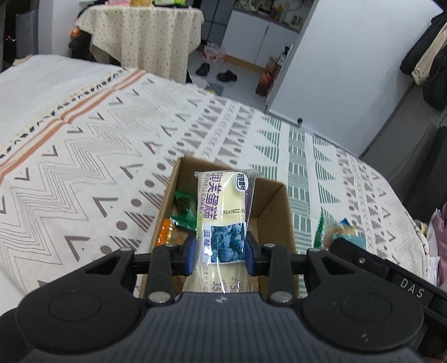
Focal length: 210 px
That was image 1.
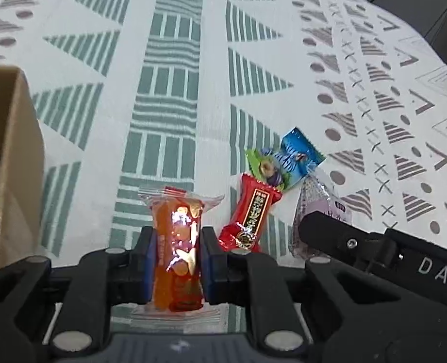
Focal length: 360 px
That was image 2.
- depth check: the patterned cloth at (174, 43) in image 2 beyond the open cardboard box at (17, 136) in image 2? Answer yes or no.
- yes
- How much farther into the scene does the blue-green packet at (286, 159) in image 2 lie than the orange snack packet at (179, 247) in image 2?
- 0.150 m
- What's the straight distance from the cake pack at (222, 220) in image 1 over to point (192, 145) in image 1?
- 0.347 m
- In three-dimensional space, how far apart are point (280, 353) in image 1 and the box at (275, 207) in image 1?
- 0.263 m
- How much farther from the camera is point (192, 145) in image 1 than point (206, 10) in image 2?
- 0.070 m
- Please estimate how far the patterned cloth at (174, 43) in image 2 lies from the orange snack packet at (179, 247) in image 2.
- 0.269 m
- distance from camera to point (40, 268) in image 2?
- 0.085 m
